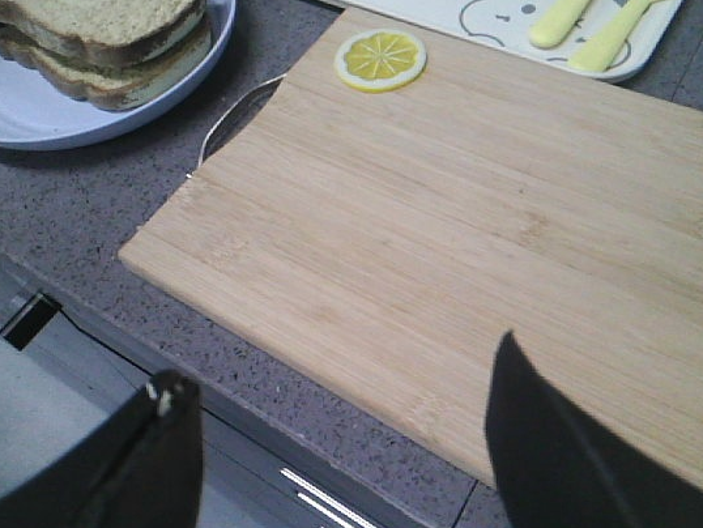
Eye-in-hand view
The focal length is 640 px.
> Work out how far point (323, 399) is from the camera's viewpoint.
Approx. 0.309 m.
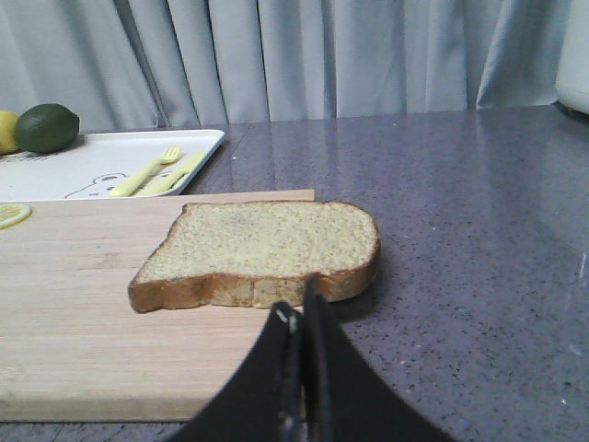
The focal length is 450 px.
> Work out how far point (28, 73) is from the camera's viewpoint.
Approx. 0.750 m.
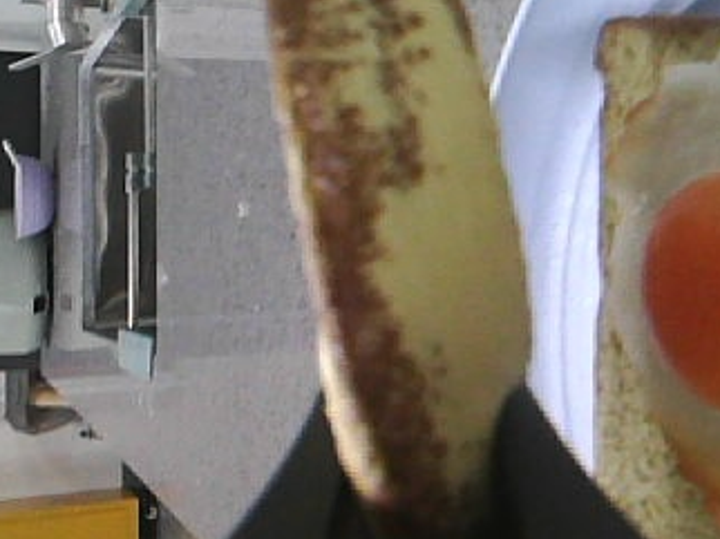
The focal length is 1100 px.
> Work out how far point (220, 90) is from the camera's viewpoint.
Approx. 0.680 m.
